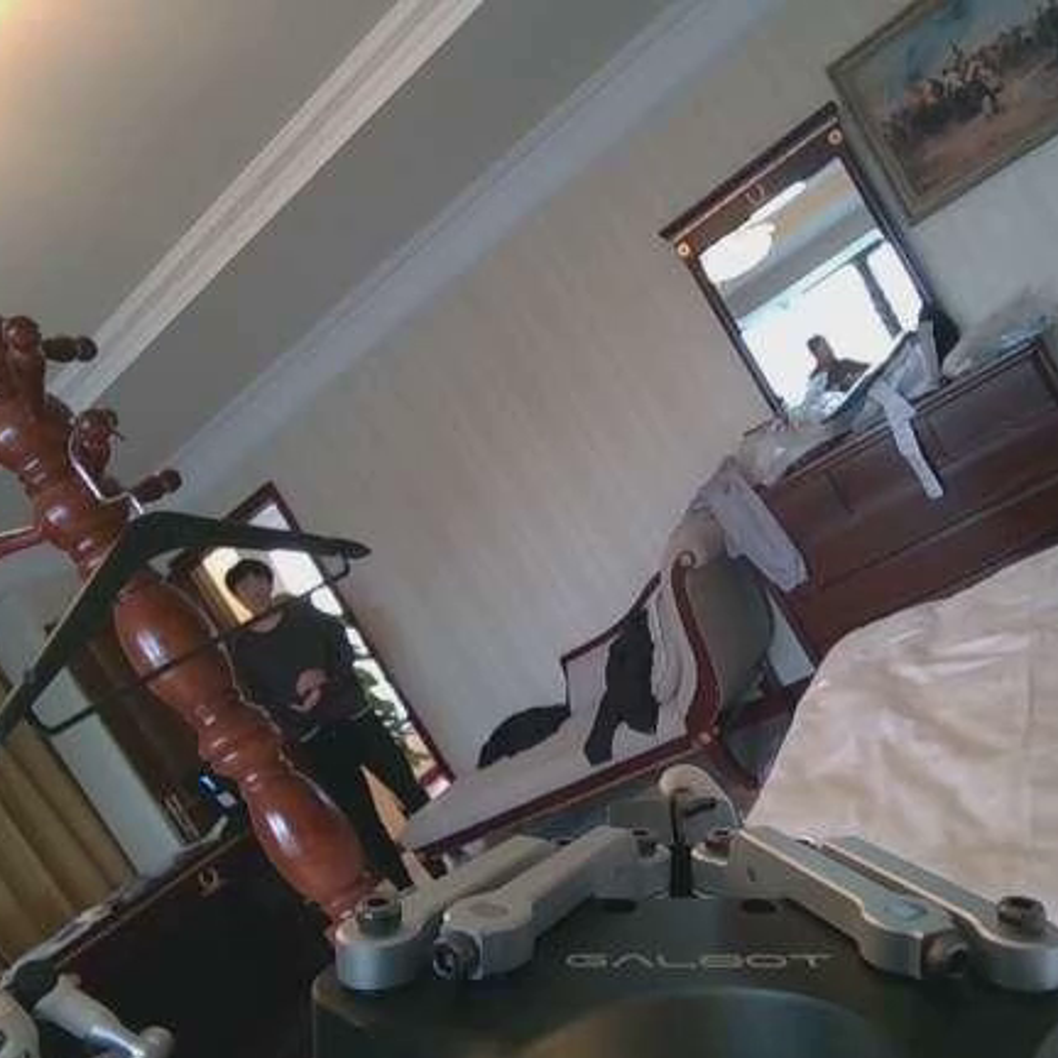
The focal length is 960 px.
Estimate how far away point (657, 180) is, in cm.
360.0
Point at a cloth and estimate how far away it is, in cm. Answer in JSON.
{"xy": [753, 532], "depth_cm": 332.5}
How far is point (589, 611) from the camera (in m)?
4.289
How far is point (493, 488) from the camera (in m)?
4.288
